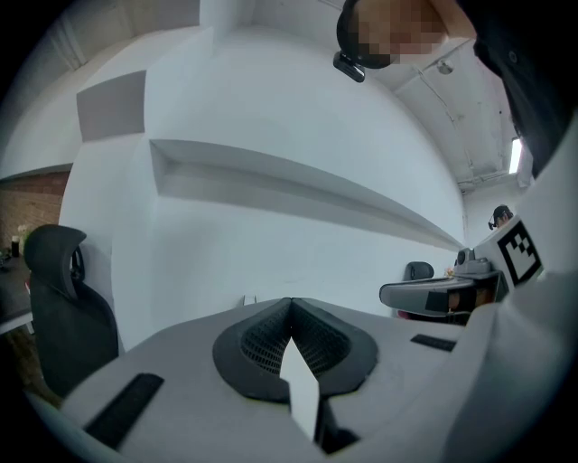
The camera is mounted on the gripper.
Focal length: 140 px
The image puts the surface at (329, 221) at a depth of 64.4 centimetres.
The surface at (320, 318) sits 6.9 centimetres from the camera.
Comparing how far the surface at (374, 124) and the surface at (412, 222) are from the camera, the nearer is the surface at (374, 124).
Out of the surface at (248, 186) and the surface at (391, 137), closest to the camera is the surface at (248, 186).
